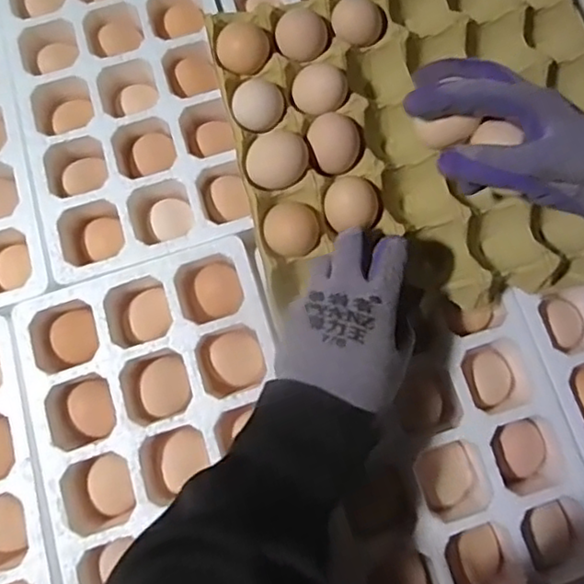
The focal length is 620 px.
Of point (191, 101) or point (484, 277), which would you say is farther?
point (191, 101)

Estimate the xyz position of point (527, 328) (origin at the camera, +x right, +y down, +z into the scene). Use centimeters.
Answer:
(18.1, 2.5, 48.2)

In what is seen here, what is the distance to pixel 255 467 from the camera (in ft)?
1.12

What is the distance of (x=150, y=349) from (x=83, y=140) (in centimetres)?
19.1

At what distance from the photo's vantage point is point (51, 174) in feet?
1.67

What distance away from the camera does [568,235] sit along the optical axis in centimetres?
46.8

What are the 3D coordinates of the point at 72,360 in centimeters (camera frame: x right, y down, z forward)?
(-17.2, 4.9, 50.6)

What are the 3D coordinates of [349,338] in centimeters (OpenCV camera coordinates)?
(3.4, 2.5, 37.2)

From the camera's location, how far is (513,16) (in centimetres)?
46.8

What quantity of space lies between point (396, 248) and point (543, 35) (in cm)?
25.4

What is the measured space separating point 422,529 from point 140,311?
264 millimetres

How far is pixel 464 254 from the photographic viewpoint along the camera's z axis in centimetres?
45.5

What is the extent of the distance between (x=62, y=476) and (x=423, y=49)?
1.403 feet

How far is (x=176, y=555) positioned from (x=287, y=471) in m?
0.07

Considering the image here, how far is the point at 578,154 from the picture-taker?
33.7cm

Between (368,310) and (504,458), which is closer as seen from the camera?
(368,310)

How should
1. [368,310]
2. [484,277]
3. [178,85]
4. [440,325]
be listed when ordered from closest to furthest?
[368,310]
[484,277]
[440,325]
[178,85]

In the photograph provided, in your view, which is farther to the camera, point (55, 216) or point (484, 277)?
point (55, 216)

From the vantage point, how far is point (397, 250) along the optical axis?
390 millimetres

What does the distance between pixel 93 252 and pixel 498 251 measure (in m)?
0.32

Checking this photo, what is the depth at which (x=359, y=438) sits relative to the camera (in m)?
0.37

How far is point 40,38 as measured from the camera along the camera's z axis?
20.76 inches

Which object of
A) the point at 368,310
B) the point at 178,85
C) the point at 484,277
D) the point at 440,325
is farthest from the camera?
the point at 178,85
